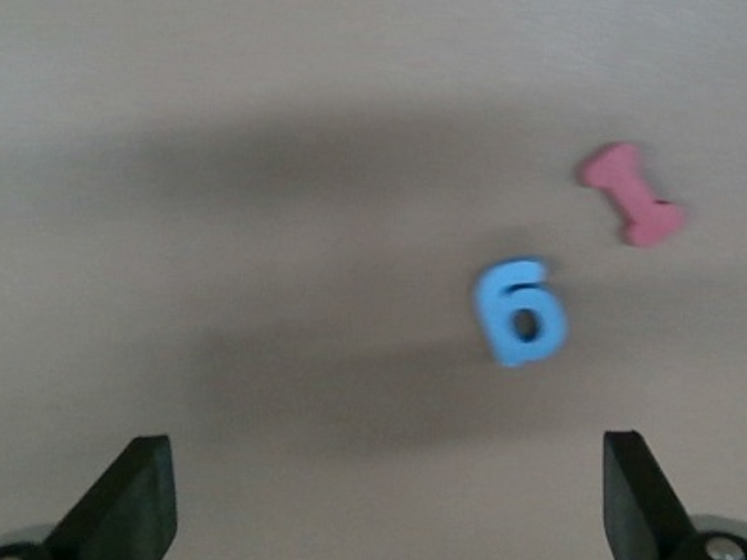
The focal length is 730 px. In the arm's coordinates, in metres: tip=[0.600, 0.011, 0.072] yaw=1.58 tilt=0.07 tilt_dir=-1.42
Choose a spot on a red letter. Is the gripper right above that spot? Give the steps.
Red letter: pixel (634, 191)
Spot straight below the gripper: (420, 330)
Error right in the image ≈ 0.067 m
Error up in the image ≈ 0.046 m
Image right, in the arm's axes = (cos(yaw), sin(yaw)) = (cos(1.58), sin(1.58)) = (-0.009, 1.000)
Image up, in the arm's axes = (-sin(yaw), cos(yaw)) = (-1.000, -0.009)
Move = error right * image right + error up * image up = 0.067 * (-0.009, 1.000) + 0.046 * (-1.000, -0.009) = (-0.047, 0.067) m
Goal = tip + move = (0.600, 0.011) + (-0.047, 0.067) = (0.553, 0.078) m
Distance to move = sqrt((-0.047)^2 + 0.067^2) = 0.082 m
Lined up (within 0.02 m)? 0.082 >= 0.02, so no
